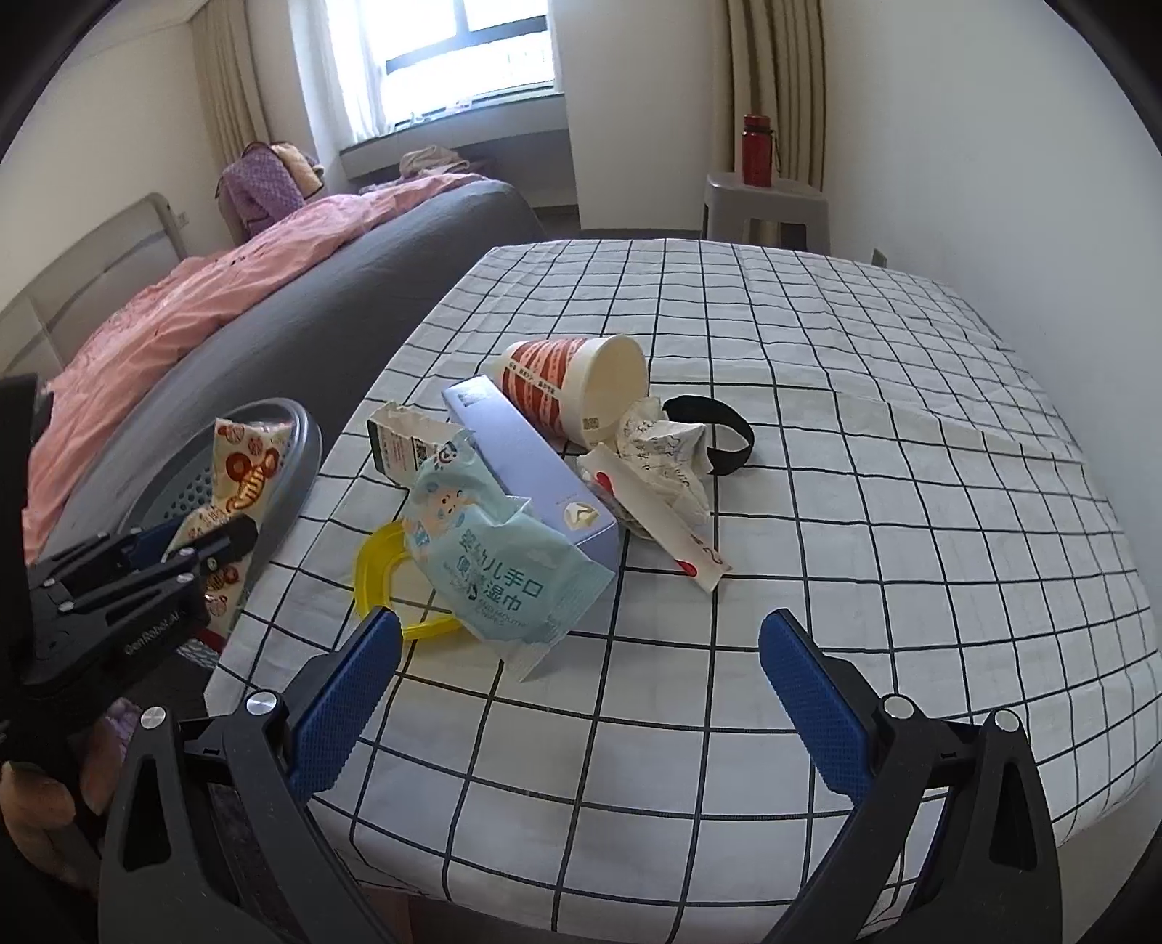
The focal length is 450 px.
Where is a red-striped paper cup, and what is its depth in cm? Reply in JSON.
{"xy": [571, 388], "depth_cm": 23.3}
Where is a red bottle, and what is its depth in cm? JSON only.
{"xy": [756, 125], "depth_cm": 69.8}
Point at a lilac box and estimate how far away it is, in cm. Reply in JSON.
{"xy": [526, 467], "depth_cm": 21.3}
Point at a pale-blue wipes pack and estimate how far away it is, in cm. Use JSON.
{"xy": [514, 578], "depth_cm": 16.1}
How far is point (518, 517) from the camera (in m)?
0.165
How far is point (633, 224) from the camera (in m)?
1.772
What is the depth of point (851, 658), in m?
0.168
